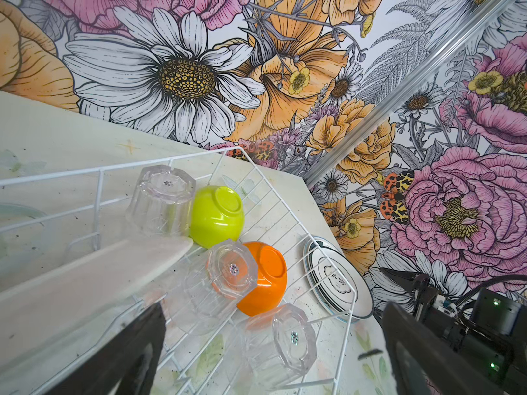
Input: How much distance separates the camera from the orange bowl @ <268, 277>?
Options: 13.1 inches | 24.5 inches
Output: 13.1 inches
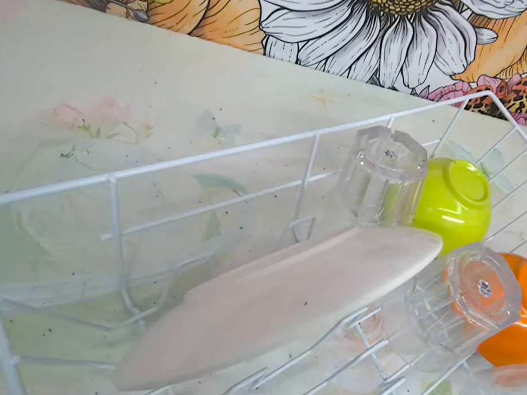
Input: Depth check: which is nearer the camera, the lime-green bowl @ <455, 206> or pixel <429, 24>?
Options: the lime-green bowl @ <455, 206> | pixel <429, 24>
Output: the lime-green bowl @ <455, 206>
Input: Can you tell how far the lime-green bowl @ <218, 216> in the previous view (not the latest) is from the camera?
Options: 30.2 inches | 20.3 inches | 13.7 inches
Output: 13.7 inches
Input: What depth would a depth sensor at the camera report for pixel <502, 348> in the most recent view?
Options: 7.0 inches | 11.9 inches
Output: 11.9 inches
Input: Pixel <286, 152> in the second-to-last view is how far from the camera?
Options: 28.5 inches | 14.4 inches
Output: 28.5 inches
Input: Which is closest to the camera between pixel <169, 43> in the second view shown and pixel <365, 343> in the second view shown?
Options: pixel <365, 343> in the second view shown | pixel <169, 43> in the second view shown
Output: pixel <365, 343> in the second view shown
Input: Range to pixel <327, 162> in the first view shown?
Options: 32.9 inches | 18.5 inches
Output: 32.9 inches
